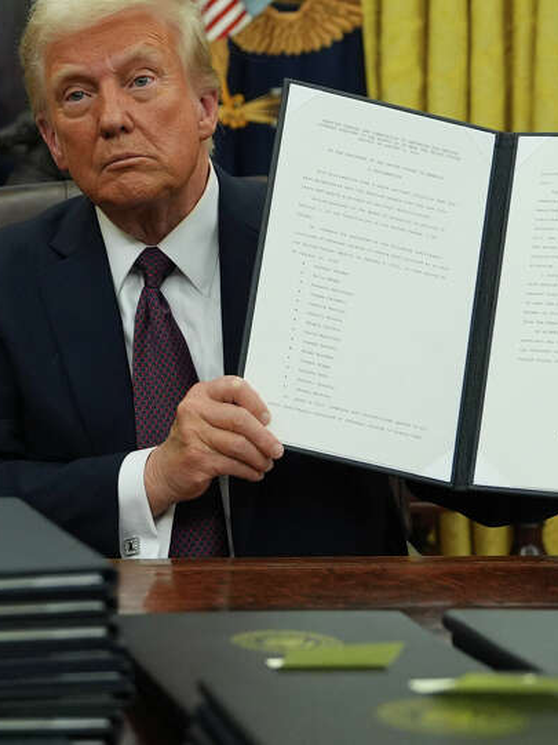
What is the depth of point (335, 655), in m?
0.808
